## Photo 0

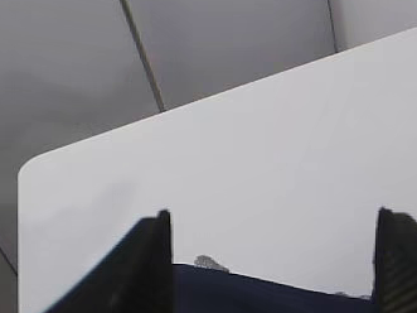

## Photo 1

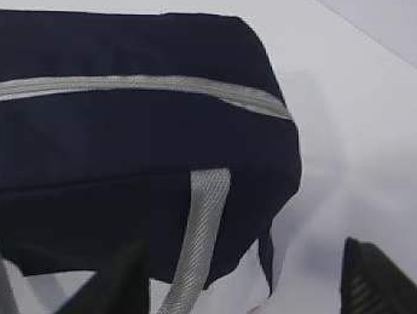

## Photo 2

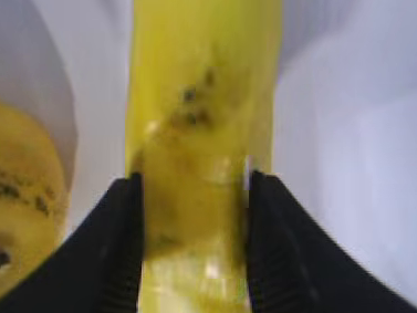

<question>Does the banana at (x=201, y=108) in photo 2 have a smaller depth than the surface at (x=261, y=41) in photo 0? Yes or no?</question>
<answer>yes</answer>
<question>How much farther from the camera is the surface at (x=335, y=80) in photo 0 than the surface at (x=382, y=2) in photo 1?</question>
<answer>19 centimeters</answer>
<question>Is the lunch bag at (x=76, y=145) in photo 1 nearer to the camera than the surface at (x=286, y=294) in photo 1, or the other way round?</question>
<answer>the lunch bag at (x=76, y=145) in photo 1</answer>
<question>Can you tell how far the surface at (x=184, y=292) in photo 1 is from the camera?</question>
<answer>around 31 centimeters</answer>
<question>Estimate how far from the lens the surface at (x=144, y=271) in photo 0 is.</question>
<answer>around 10 centimeters</answer>
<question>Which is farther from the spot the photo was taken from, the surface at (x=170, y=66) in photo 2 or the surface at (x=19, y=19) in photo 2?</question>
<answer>the surface at (x=19, y=19) in photo 2</answer>
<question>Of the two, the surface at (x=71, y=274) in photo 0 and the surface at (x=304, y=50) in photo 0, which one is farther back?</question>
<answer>the surface at (x=304, y=50) in photo 0</answer>
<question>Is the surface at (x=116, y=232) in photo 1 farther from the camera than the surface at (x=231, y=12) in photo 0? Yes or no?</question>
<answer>no</answer>
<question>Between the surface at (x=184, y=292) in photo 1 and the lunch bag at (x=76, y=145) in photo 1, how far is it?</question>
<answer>around 10 centimeters</answer>
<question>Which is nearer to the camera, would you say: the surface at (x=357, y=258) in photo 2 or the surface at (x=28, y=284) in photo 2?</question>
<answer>the surface at (x=28, y=284) in photo 2</answer>
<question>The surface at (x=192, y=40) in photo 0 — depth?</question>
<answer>around 122 centimeters</answer>
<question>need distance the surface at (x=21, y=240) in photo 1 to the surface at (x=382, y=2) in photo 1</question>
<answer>around 50 centimeters</answer>
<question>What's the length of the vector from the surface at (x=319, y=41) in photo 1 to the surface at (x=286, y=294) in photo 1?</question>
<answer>around 32 centimeters</answer>
